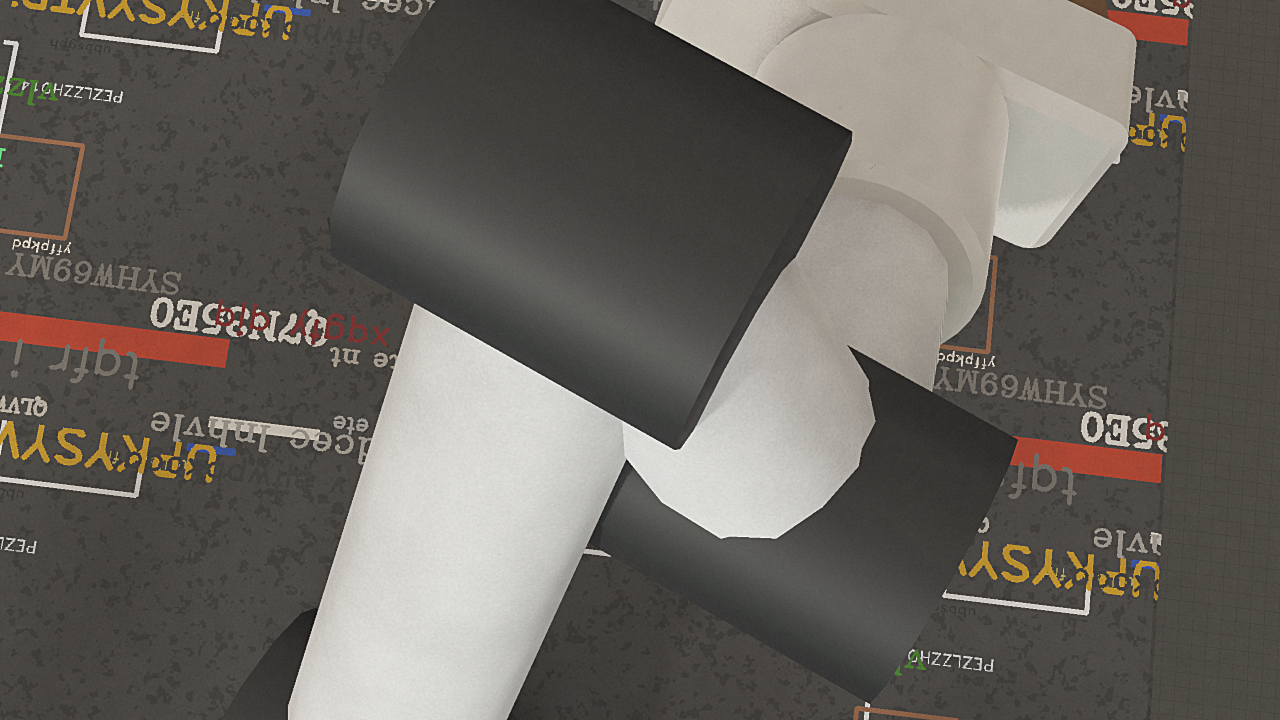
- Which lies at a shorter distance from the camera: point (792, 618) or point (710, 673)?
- point (792, 618)
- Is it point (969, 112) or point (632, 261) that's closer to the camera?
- point (632, 261)
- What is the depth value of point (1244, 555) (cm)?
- 168.7 cm
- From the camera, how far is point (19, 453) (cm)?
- 73.8 cm
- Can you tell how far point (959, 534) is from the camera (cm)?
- 42.4 cm
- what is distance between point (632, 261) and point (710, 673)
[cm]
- 39.7 cm
